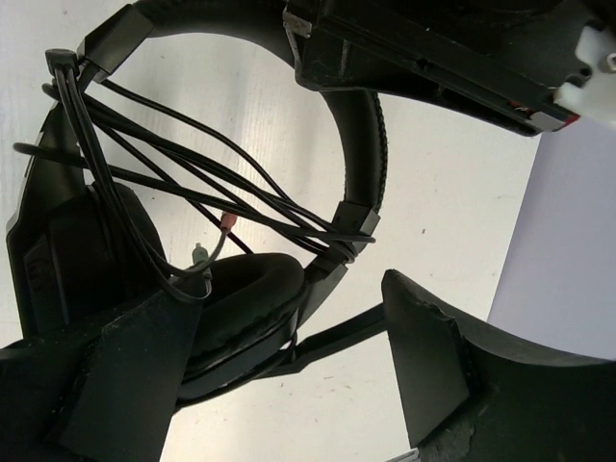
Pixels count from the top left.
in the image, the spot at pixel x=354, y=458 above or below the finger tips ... below
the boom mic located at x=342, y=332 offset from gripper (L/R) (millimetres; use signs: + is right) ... +23
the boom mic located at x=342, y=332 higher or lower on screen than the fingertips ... lower
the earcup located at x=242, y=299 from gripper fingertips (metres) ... 0.030
